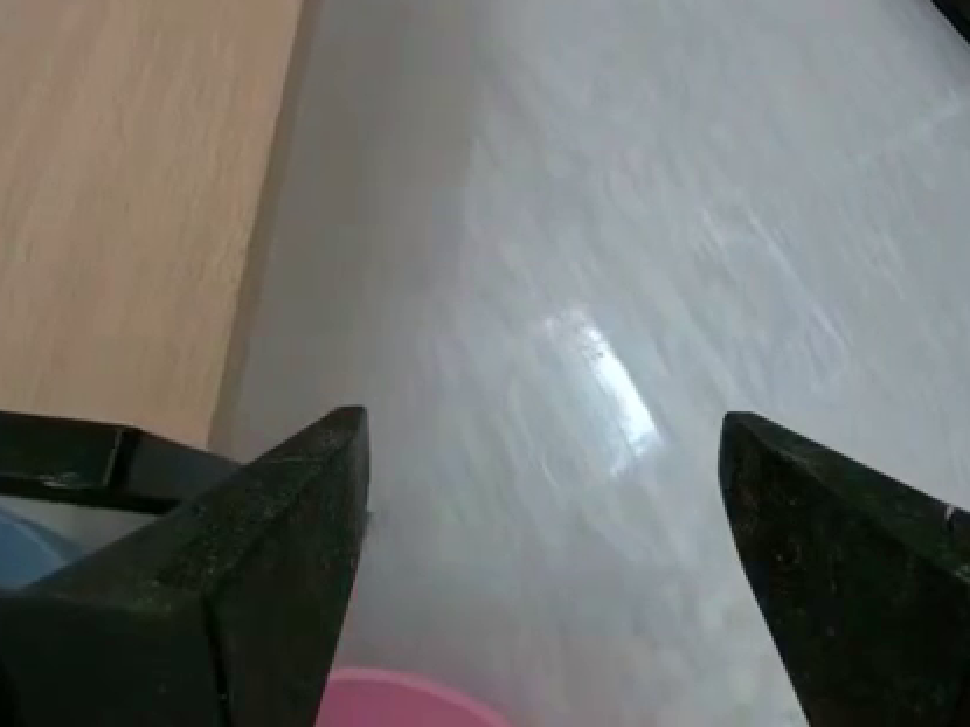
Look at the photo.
Prompt: Suppose you drive the end effector forward by 11 cm. Would you still come up short of the pink bowl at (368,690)? True or false?
Response: False.

Prompt: Distance and direction, both horizontal and vertical, from the gripper's aim to the pink bowl, in centimetres? A rough figure will do.
Response: Left 4 cm, then down 13 cm.

